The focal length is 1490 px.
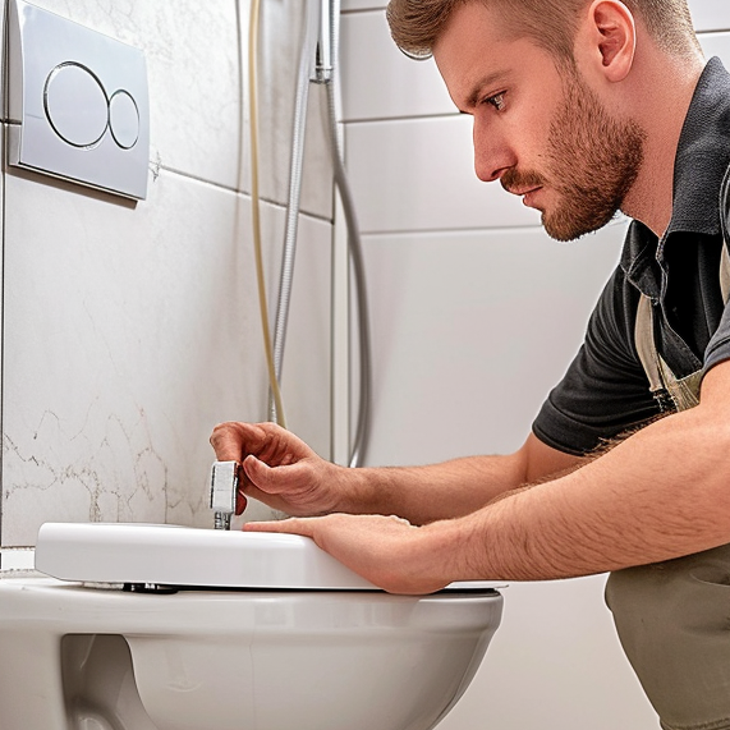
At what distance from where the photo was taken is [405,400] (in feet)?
6.53

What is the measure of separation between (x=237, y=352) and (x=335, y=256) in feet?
1.06

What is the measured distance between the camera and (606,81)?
1.26 metres

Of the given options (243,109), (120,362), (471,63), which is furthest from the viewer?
(243,109)

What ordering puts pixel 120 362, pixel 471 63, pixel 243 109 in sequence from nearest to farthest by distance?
pixel 471 63
pixel 120 362
pixel 243 109

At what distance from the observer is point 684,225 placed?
119 centimetres

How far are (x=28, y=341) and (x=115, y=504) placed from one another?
206 millimetres

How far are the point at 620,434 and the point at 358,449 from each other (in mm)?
533

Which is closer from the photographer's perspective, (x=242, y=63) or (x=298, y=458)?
(x=298, y=458)

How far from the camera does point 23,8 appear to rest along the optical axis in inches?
55.4

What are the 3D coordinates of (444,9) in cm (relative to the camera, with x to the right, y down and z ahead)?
(7, -31, 130)

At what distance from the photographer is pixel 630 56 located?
1.26 metres

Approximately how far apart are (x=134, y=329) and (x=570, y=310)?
1.98 feet

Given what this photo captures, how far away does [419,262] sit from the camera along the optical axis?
78.8 inches

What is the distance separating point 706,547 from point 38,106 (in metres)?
0.77

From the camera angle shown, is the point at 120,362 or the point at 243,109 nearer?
the point at 120,362

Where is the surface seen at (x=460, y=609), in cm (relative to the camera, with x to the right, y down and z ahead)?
(8, 20, 119)

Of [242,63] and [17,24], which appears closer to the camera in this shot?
[17,24]

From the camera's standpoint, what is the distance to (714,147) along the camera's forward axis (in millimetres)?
1206

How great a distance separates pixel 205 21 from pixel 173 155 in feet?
0.59

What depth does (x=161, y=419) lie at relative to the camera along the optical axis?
1.61 m

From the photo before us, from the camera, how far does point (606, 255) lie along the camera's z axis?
74.0 inches

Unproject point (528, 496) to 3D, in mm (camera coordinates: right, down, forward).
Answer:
(115, 93, 1046)
